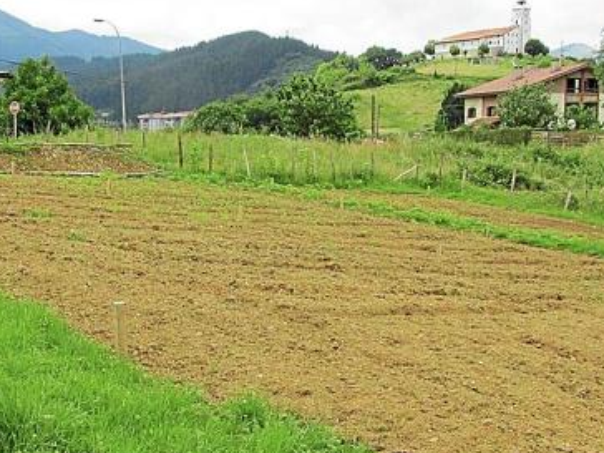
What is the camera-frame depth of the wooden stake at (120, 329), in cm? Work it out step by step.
Edges: (119, 300), (121, 352)
True size across the line of sight ~ 36.6 cm
Apparent size = sqrt((121 - 119)**2 + (352 - 300)**2) = 52 px
Focal length ~ 930 px
Distance from the camera = focal length * true size / apparent size = 930 * 36.6 / 52 = 654.6 cm
